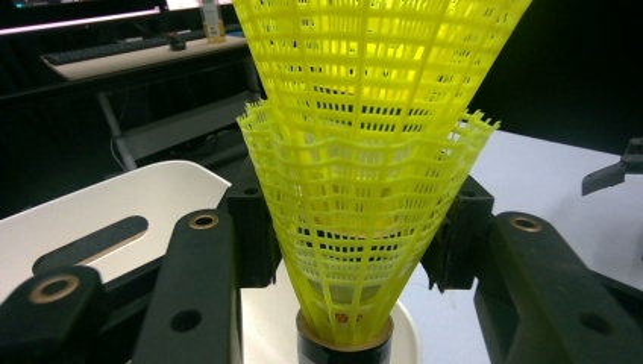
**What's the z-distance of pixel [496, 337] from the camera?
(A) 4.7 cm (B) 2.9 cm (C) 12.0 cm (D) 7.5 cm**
D

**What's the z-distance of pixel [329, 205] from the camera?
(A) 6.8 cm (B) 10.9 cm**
A

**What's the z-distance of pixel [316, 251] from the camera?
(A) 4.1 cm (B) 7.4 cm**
B

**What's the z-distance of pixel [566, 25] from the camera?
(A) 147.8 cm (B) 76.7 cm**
B

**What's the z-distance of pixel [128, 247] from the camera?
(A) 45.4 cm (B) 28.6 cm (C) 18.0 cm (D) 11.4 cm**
B

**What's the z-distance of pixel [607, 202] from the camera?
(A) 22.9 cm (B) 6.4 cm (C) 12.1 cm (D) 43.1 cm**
D

